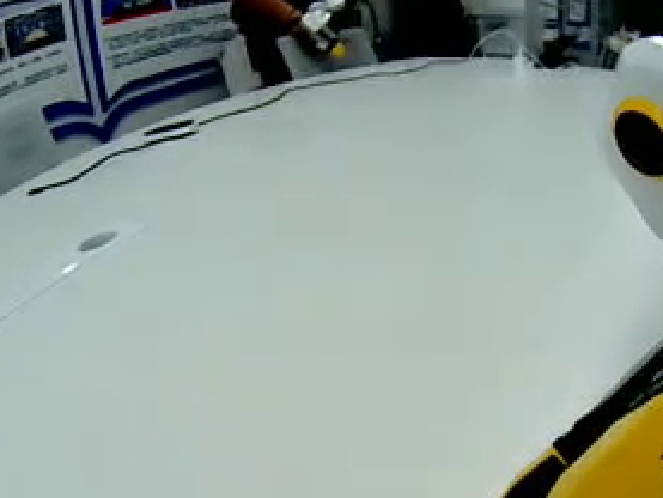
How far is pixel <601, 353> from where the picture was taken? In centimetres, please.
About 21.0 centimetres

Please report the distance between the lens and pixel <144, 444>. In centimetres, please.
About 20.0 centimetres

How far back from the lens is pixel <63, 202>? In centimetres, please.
About 63.0 centimetres

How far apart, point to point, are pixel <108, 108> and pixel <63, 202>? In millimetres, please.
About 1787 millimetres

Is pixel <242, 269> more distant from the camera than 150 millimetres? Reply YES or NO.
YES

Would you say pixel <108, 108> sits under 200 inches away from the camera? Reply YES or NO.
YES

